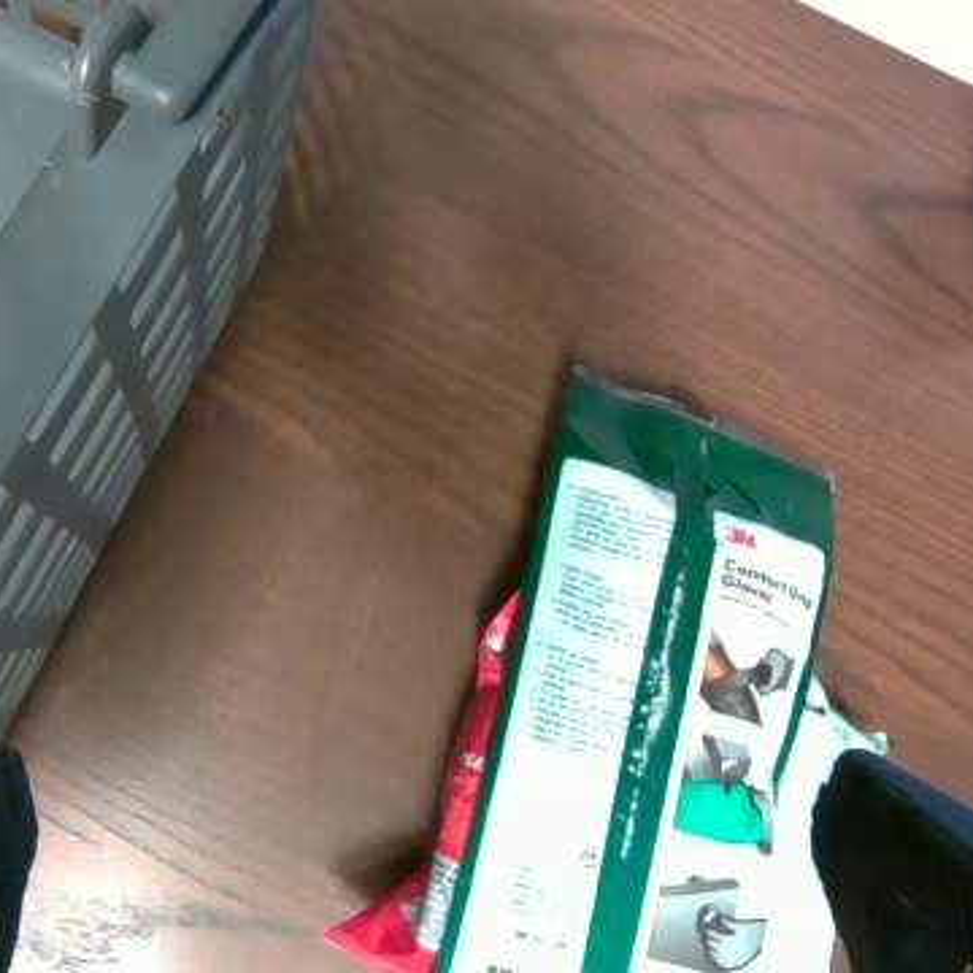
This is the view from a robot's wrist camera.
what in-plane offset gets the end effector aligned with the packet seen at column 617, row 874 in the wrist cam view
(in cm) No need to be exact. 8 cm right, 20 cm down
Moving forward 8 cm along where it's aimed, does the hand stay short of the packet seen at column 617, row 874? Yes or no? yes
